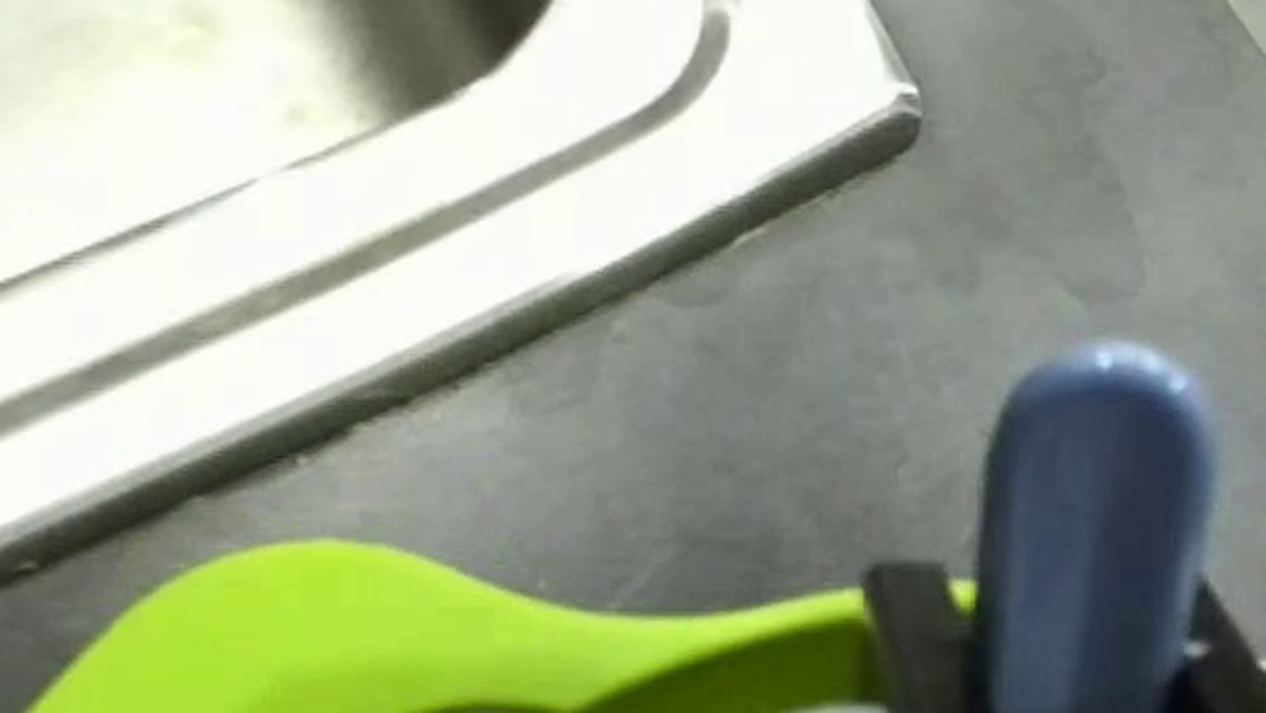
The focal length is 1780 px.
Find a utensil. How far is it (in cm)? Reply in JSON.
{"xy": [1104, 488], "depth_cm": 14.2}
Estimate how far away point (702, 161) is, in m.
0.302
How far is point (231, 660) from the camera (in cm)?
18.9
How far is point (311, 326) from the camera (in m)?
0.288
